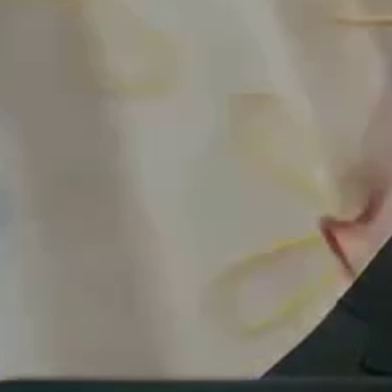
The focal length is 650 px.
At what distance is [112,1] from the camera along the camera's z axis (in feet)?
1.172

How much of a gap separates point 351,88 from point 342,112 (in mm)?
15

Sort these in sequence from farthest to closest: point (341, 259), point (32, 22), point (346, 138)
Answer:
point (32, 22), point (346, 138), point (341, 259)

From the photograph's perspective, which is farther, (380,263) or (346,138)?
(346,138)

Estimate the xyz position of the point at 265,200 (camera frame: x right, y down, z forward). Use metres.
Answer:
(0.032, 0.002, 0.295)

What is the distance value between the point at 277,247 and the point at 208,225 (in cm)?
3.2

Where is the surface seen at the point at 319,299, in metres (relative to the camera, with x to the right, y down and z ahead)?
(0.051, 0.043, 0.271)

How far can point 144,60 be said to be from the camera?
0.337 metres

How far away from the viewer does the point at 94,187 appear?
0.311 m

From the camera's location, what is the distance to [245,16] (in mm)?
341

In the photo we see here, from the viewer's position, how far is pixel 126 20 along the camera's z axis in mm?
350

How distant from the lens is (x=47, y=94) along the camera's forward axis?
336 mm

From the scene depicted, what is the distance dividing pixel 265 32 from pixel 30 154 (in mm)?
126

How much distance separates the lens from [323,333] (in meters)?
0.069

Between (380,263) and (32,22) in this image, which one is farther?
(32,22)

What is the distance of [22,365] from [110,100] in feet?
0.404

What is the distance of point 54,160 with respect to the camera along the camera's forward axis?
0.320 meters

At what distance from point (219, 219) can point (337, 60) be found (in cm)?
10.2

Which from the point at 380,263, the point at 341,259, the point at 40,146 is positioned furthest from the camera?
the point at 40,146

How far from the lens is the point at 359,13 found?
0.332 meters

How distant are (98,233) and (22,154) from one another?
55 millimetres

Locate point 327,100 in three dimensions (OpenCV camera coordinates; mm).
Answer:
(64, -46, 312)

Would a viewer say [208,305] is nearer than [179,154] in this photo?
Yes
